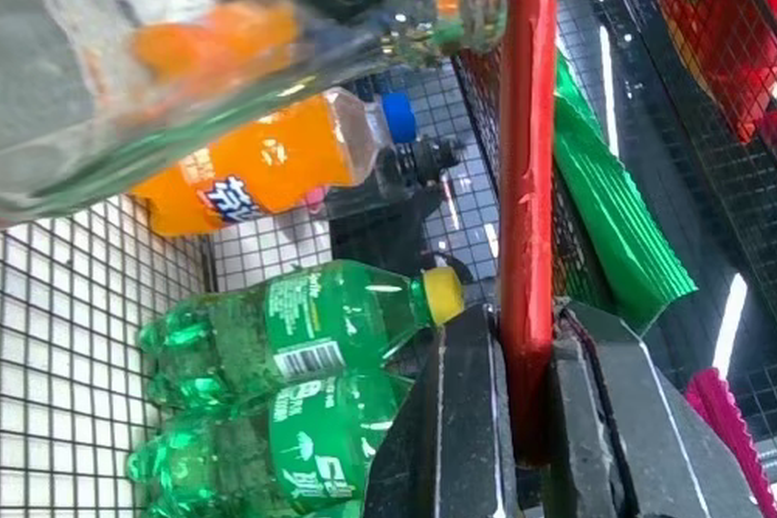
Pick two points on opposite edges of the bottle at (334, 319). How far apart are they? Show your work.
Actual size: about 15.9 cm
Endpoints: (153, 362), (461, 289)
Size in the image = sqrt((461 - 153)^2 + (362 - 289)^2) = 317 px
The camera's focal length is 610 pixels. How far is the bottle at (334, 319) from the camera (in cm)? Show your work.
Distance = focal length * actual size / size in the image = 610 * 15.9 / 317 = 30.6 cm
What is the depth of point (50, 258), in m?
0.26
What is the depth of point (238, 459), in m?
0.27
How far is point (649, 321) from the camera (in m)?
0.20
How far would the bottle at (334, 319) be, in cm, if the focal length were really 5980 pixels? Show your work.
Distance = focal length * actual size / size in the image = 5980 * 15.9 / 317 = 299.9 cm
